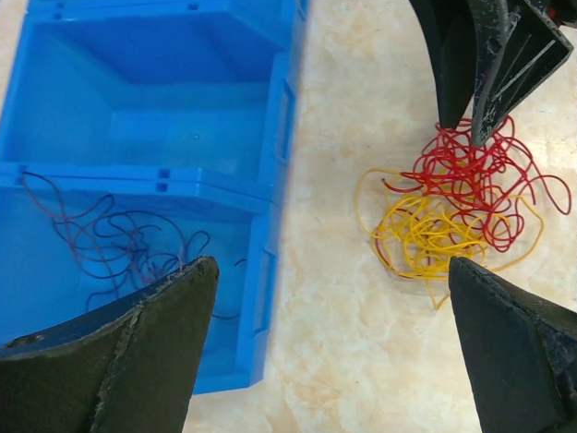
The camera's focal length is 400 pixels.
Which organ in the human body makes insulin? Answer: The pancreas
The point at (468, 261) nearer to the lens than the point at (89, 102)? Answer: Yes.
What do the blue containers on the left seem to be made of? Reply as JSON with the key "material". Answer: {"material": "plastic"}
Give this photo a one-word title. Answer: Tangled
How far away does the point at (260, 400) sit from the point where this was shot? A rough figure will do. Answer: 370 mm.
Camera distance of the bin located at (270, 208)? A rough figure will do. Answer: 343 mm.
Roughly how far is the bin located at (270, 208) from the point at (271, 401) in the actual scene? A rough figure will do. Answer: 178 mm.
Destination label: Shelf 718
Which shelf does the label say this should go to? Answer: Shelf 718
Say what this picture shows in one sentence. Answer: Black gripper fingers are above a pale wooden-looking surface with a tangle of red and yellow strands on the right and blue bins on the left, one of which holds dark tangled strands.
